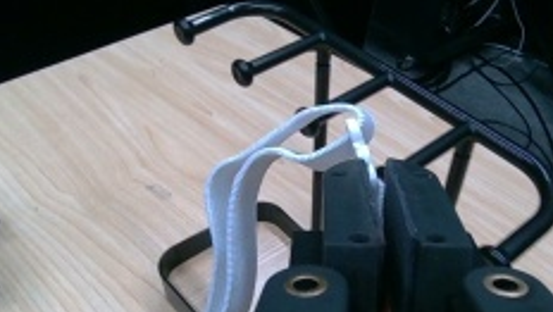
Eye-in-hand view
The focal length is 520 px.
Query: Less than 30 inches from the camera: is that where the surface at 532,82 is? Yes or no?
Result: No.
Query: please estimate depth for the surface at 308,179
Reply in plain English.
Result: Roughly 17.8 inches.
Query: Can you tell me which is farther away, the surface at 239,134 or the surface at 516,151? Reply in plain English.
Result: The surface at 239,134 lies farther out.
